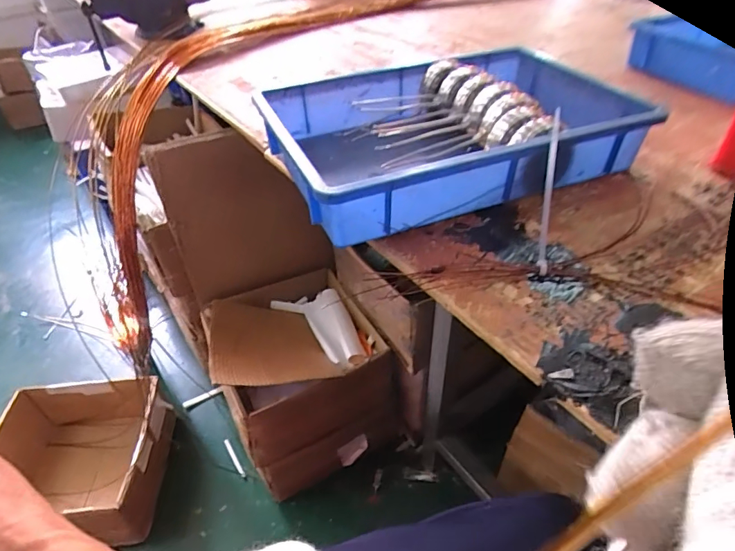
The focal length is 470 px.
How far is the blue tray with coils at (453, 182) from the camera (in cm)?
59.4
